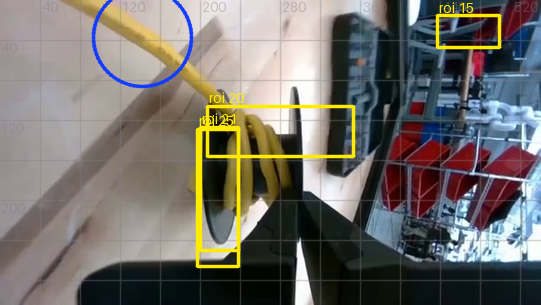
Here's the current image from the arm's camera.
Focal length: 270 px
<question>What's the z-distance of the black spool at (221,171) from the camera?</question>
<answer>It's roughly 0.115 metres from the lens.</answer>
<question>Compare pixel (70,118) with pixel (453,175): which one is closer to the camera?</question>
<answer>Pixel (70,118) is the nearer one.</answer>
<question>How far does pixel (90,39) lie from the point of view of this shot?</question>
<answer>0.089 metres or so.</answer>
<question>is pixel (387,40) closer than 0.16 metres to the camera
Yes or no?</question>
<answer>No.</answer>
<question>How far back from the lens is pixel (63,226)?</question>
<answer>That's 0.090 metres.</answer>
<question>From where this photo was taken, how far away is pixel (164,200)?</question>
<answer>Estimated at 0.122 metres.</answer>
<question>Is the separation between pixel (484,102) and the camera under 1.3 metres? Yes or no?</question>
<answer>No.</answer>
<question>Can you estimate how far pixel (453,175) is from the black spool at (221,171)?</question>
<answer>Straight line: 2.986 metres.</answer>
